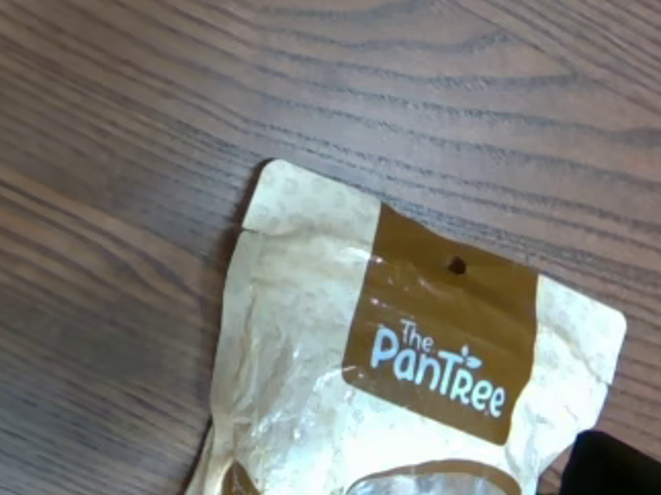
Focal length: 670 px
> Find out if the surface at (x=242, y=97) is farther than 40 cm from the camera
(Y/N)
N
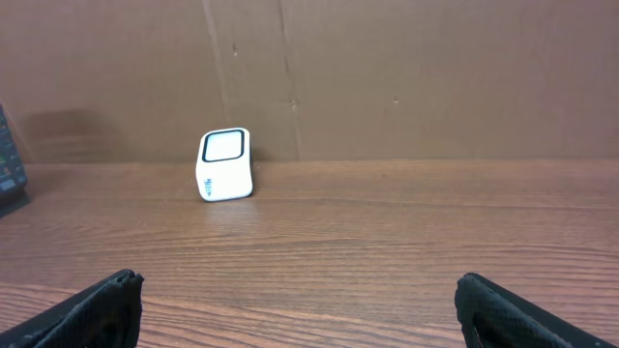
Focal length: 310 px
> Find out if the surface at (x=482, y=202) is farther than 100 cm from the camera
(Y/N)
N
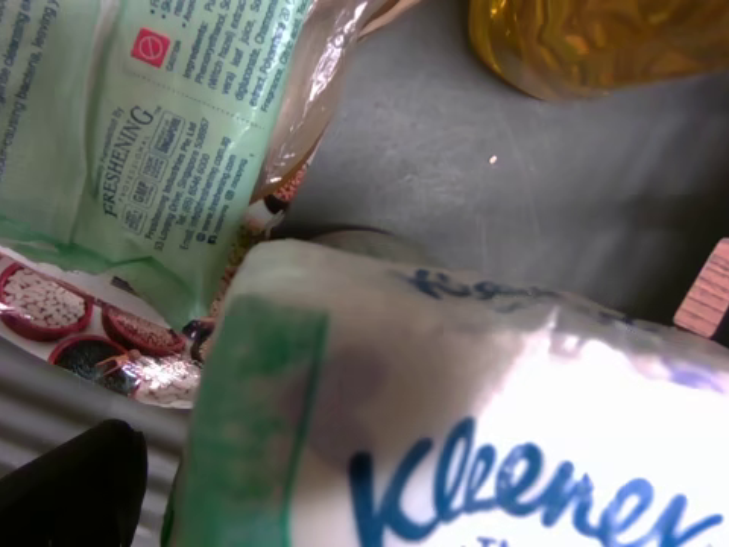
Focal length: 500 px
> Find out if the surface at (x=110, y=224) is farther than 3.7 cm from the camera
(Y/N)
Y
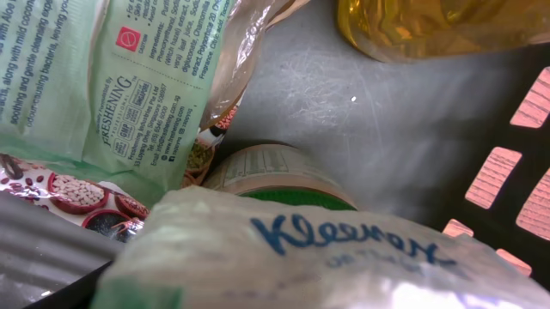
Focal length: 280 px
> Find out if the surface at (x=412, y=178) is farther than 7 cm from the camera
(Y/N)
Y
